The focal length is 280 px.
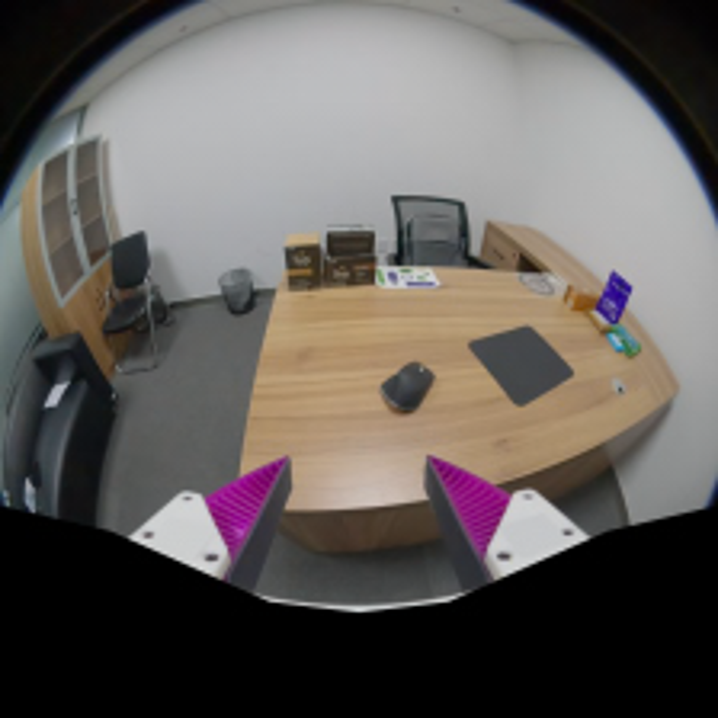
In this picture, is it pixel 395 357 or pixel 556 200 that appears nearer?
pixel 395 357

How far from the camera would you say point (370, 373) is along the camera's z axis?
0.566 metres

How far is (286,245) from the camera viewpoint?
2.263 ft

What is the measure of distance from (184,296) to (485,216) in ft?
8.287

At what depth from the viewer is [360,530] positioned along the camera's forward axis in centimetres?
54.5

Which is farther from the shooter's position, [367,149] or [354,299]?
[367,149]

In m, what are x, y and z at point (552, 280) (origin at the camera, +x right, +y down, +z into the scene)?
(0.812, -0.324, 0.936)

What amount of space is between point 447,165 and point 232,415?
2.078 metres

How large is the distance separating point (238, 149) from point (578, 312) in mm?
2074

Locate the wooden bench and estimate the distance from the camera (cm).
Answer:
(322, 402), 51.3 cm

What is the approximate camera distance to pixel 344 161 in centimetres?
150.2

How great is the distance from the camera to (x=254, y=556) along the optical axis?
0.077 meters

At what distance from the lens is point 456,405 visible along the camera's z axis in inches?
20.09

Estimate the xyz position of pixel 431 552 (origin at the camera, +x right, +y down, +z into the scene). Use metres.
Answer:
(0.277, 0.753, 0.861)

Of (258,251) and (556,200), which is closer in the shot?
(556,200)

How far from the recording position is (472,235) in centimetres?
191.1

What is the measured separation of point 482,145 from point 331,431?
2.099 metres

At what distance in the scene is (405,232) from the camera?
4.081 feet
